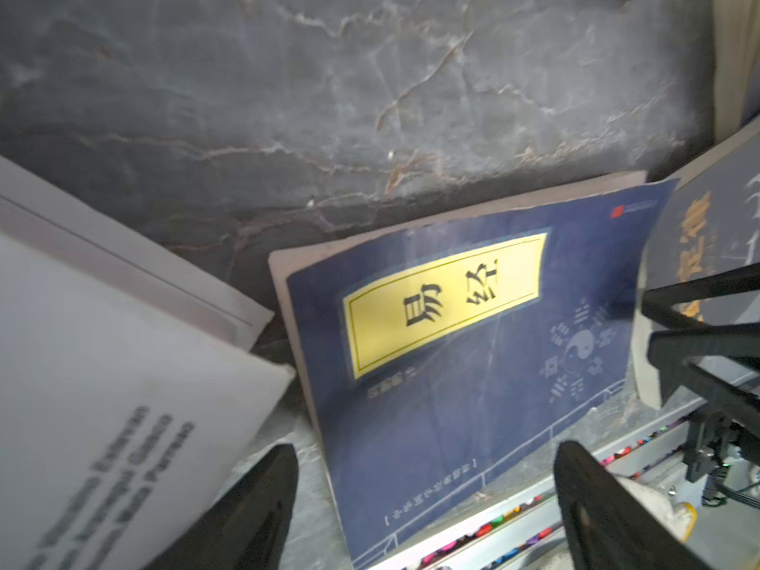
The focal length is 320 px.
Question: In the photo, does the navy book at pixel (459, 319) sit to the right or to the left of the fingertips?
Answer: right

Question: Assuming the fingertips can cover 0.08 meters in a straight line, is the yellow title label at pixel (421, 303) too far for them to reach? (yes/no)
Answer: no

